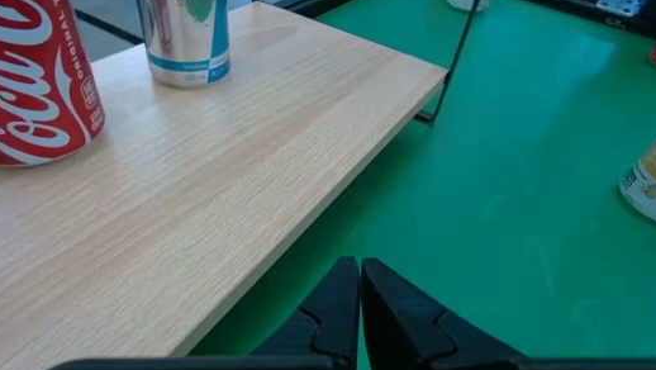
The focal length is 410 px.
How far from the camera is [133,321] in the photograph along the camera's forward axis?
147 mm

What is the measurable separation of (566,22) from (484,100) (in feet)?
1.09

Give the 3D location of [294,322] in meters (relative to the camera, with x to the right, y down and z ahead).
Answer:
(-0.006, 0.023, 0.068)

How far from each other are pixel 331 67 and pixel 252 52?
6.3cm

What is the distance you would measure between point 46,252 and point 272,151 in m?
0.12

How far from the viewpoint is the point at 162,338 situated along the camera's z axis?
0.14 meters

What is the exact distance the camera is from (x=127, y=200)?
0.624 feet

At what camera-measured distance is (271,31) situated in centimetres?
35.9

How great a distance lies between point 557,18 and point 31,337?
28.90 inches

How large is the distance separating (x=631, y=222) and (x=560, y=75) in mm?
235

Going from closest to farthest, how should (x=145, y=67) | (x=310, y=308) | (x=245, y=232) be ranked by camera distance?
1. (x=310, y=308)
2. (x=245, y=232)
3. (x=145, y=67)

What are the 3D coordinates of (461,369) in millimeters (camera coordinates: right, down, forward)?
(16, 22, 48)

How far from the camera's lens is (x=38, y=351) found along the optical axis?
13.3cm

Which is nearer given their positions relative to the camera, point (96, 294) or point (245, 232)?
point (96, 294)

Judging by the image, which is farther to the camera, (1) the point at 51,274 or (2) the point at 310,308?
(1) the point at 51,274

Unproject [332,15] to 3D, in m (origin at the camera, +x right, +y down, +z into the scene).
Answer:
(0.005, -0.209, 0.516)

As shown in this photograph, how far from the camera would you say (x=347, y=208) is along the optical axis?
0.917 ft

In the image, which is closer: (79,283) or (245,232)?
(79,283)

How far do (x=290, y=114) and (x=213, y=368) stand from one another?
23.8cm

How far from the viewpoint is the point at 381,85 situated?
12.22 inches

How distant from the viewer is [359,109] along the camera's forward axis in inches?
11.07

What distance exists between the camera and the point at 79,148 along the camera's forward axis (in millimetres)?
203

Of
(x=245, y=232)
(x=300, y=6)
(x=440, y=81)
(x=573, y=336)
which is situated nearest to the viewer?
(x=245, y=232)
